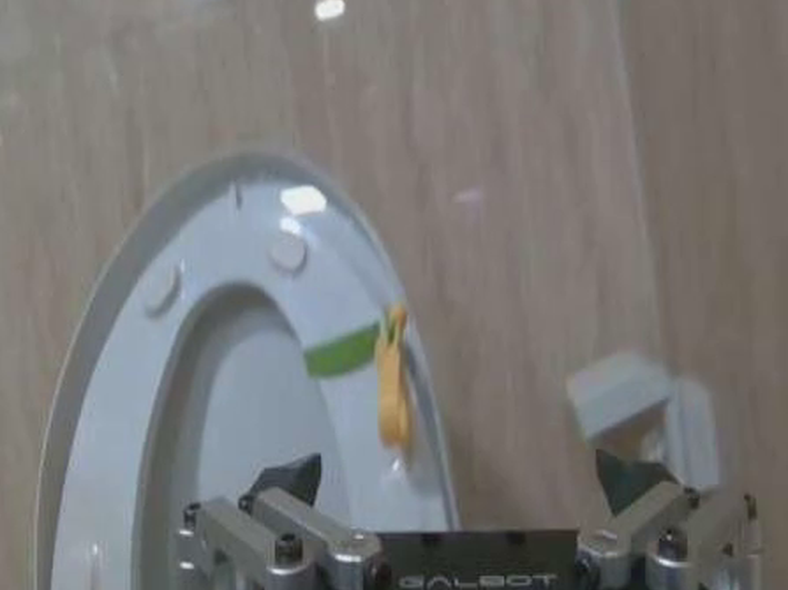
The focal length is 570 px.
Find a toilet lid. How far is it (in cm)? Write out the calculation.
Location: (215, 367)
Opposite edges: (48, 430), (439, 430)
Size in pixels = 439 − 48 = 391 px
Real size ≈ 36.8 cm
Distance = focal length × real size ÷ size in pixels = 570 × 36.8 ÷ 391 = 53.6 cm
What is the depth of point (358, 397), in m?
0.506
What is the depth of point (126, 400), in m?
0.534
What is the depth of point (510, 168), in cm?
81.2
